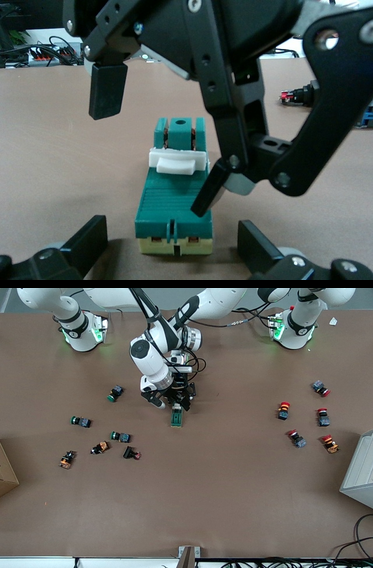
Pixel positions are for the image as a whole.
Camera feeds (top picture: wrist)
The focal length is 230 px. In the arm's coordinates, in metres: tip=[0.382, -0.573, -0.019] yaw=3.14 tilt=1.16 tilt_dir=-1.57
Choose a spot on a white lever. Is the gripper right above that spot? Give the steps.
White lever: at (175, 164)
Going straight down, the gripper lands at: (174, 227)
Gap right in the image ≈ 0.005 m
Gap up in the image ≈ 0.003 m
Image right, in the arm's axes = (cos(yaw), sin(yaw)) = (cos(3.14), sin(3.14)) = (-1.000, 0.002)
Image up, in the arm's axes = (-sin(yaw), cos(yaw)) = (-0.002, -1.000)
Move = gap right · image right + gap up · image up = 0.005 · (-1.000, 0.002) + 0.003 · (-0.002, -1.000) = (-0.005, -0.003) m
Goal = tip + move = (0.382, -0.573) + (-0.005, -0.003) = (0.377, -0.576) m
Length of the move = √((-0.005)² + (-0.003)²) = 0.006 m
Lined up (within 0.02 m)? 0.006 < 0.02, so yes
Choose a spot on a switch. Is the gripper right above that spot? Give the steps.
Switch: at (173, 201)
Going straight down, the gripper lands at: (174, 227)
Gap right in the image ≈ 0.003 m
Gap up in the image ≈ -0.015 m, ignoring height (the point only appears above the landing spot because of the viewpoint)
Image right, in the arm's axes = (cos(yaw), sin(yaw)) = (cos(3.14), sin(3.14)) = (-1.000, 0.002)
Image up, in the arm's axes = (-sin(yaw), cos(yaw)) = (-0.002, -1.000)
Move = gap right · image right + gap up · image up = 0.003 · (-1.000, 0.002) + (-0.015) · (-0.002, -1.000) = (-0.003, 0.015) m
Goal = tip + move = (0.382, -0.573) + (-0.003, 0.015) = (0.379, -0.558) m
Length of the move = √((-0.003)² + 0.015²) = 0.015 m
Lined up (within 0.02 m)? 0.015 < 0.02, so yes
